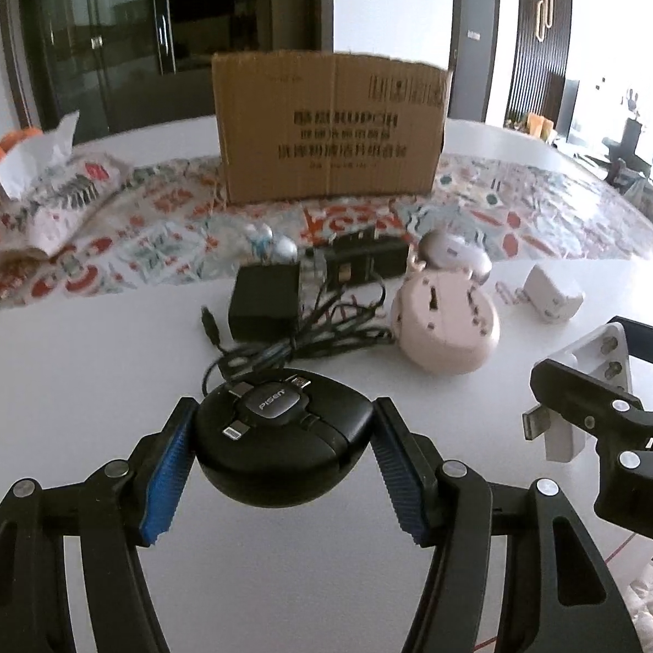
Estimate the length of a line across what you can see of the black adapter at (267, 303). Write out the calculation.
Physical size ~ 4.0 cm
Edge pixels: (230, 303), (299, 303)
Apparent size = 299 - 230 = 69 px
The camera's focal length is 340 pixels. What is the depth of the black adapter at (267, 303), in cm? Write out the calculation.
Distance from the camera = focal length * physical size / apparent size = 340 * 4.0 / 69 = 19.7 cm
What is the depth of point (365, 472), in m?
0.15
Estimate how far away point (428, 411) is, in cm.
17.3
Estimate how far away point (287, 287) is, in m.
0.20
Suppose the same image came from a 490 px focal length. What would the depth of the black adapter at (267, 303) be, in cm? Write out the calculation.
Distance from the camera = focal length * physical size / apparent size = 490 * 4.0 / 69 = 28.4 cm
